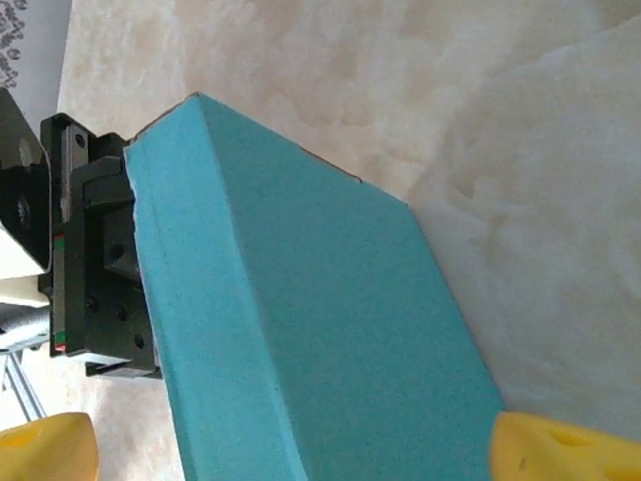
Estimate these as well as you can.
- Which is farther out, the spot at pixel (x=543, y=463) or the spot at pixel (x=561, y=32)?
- The spot at pixel (x=561, y=32)
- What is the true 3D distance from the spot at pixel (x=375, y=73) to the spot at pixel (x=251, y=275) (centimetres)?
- Roughly 17.3 centimeters
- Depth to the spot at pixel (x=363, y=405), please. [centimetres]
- Roughly 12.5 centimeters
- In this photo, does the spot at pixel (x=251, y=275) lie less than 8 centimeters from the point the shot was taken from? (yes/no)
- No
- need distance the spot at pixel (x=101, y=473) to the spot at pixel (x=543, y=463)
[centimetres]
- Roughly 49.3 centimeters
